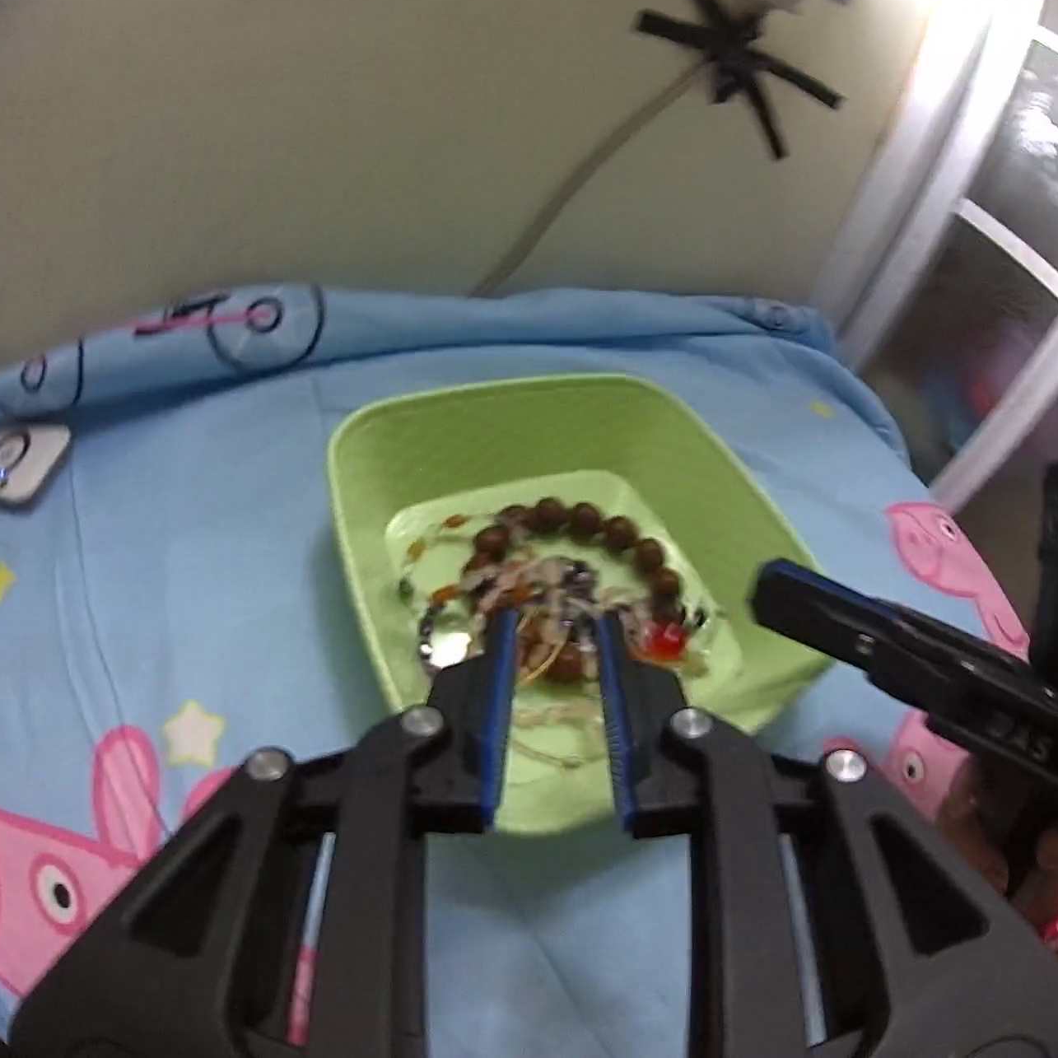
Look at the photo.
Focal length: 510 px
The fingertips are 0.068 meters off the bed.
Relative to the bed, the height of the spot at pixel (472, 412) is 0.039 meters.
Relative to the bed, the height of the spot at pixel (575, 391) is 0.043 meters.
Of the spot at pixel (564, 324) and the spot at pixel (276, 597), the spot at pixel (564, 324) is higher.
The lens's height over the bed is 0.187 meters.
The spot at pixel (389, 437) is 0.036 meters above the bed.
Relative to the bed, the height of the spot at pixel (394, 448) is 0.031 meters.
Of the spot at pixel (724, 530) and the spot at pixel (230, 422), the spot at pixel (724, 530) is higher.
